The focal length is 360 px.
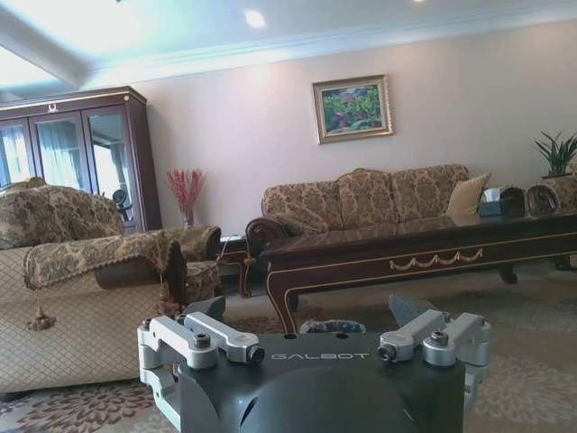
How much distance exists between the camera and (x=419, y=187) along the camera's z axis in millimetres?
3360

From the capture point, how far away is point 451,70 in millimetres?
3656

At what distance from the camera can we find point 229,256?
294.7 cm

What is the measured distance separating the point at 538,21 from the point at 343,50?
2.035 m

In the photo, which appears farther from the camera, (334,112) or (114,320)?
(334,112)

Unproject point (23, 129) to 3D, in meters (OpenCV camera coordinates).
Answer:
(-2.528, -0.879, 3.335)

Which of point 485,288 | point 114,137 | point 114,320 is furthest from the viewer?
point 114,137

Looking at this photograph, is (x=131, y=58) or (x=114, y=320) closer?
(x=114, y=320)

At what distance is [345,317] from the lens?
2.119 m

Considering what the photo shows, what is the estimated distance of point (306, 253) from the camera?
1662 millimetres

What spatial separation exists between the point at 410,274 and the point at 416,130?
7.998 feet

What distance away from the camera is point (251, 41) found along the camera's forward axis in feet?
11.977

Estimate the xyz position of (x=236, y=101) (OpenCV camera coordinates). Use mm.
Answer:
(-557, -1257, 3696)

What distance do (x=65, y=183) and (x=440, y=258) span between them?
3.321 meters

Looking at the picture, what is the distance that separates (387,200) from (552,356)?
2189 mm

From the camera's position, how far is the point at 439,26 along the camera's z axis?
364.9 cm

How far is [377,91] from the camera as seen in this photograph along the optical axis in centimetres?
365.4

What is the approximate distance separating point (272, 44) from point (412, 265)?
2.957 metres

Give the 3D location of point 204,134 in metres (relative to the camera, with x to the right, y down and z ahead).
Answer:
(-0.898, -0.911, 3.708)

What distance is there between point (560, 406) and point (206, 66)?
3.815 m

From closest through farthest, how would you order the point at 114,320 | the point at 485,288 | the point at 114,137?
the point at 114,320
the point at 485,288
the point at 114,137

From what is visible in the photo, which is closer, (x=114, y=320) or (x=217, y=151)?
(x=114, y=320)

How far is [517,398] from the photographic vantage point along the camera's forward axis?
3.595ft
